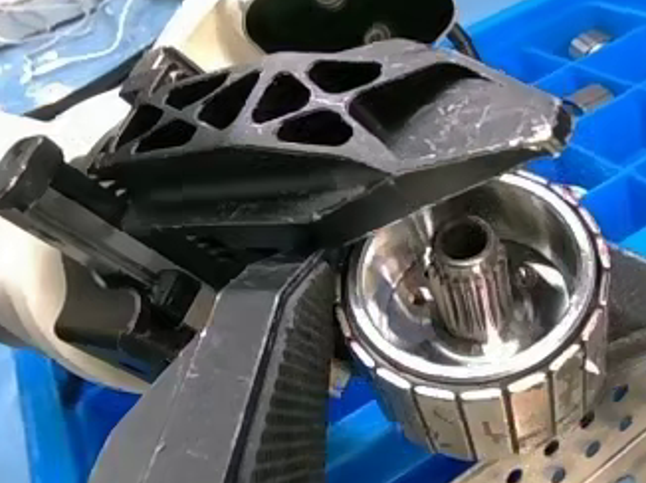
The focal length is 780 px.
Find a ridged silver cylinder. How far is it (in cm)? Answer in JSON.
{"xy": [472, 299], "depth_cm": 10.3}
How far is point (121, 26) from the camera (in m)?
0.895
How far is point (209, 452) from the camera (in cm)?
6.3
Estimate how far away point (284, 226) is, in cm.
10.0
